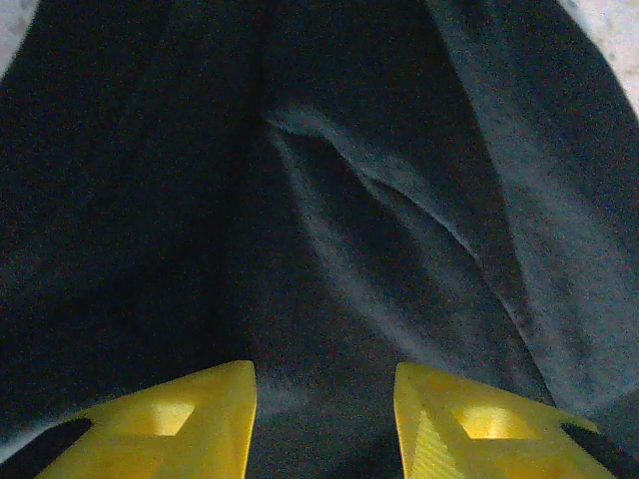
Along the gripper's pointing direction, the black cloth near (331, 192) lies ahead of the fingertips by 3 centimetres.
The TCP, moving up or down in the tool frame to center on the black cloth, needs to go 4 centimetres up.
